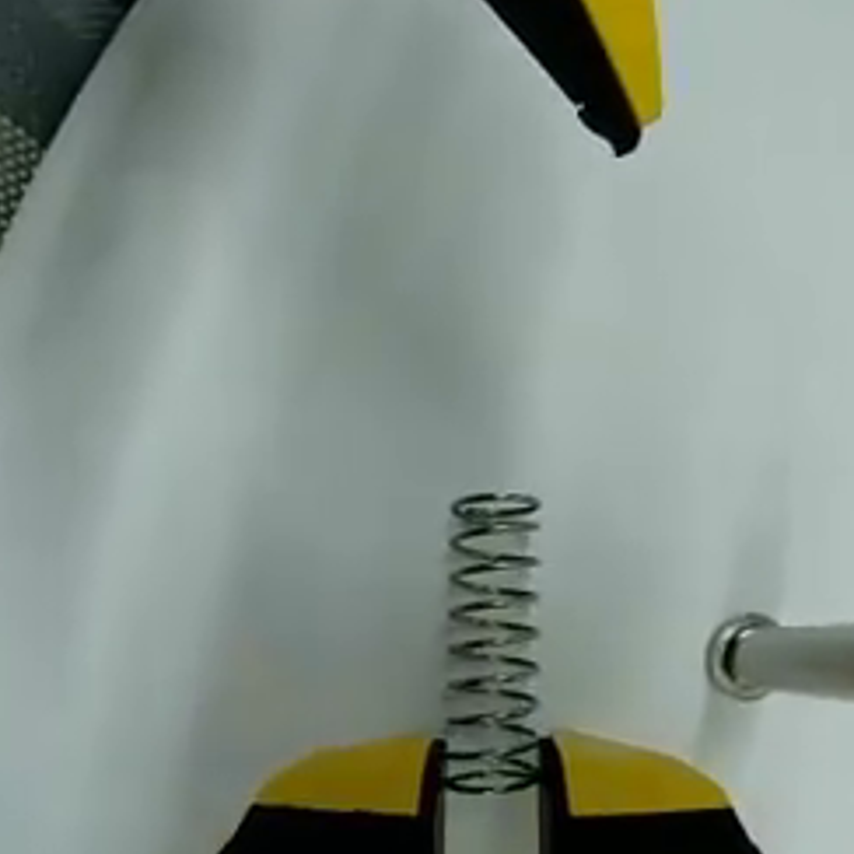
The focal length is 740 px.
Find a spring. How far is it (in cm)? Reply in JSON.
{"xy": [495, 607], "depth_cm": 13.1}
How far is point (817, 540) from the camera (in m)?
0.136
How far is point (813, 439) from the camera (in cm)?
14.2
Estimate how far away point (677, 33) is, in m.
0.173
